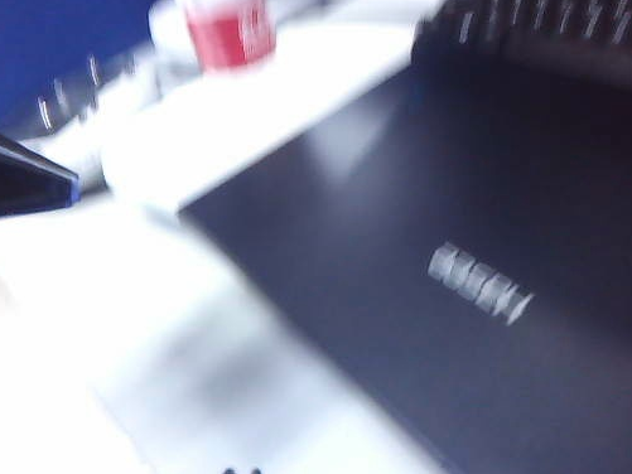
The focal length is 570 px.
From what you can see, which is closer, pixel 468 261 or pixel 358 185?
pixel 468 261

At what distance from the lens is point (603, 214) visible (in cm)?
27.5

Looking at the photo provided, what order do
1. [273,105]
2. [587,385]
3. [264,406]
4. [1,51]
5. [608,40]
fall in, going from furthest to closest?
[1,51] > [273,105] > [608,40] > [264,406] > [587,385]

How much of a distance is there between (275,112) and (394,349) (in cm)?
25.1

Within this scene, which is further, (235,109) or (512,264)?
(235,109)

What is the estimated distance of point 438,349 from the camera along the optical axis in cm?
24.1

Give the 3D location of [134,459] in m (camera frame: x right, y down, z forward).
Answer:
(-0.099, 0.121, 0.307)

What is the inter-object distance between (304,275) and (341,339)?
0.155 feet

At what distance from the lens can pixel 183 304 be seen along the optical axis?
0.377 metres

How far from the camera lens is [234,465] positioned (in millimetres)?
284

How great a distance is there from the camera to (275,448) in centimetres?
28.6

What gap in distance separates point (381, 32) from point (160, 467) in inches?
15.41

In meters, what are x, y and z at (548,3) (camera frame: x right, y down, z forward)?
(0.154, -0.156, 0.395)

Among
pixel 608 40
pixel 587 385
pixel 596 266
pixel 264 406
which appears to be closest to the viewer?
pixel 587 385

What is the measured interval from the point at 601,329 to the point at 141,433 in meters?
0.233

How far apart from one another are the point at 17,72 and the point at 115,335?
444 millimetres

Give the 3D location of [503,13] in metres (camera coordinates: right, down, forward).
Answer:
(0.130, -0.155, 0.409)

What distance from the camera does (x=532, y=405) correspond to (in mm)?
214

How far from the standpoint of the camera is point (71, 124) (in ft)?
1.682

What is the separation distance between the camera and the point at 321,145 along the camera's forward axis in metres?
0.375

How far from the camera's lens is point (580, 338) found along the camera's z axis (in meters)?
0.231

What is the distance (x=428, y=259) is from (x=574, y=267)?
0.208 feet

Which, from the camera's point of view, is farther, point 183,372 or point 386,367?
point 183,372
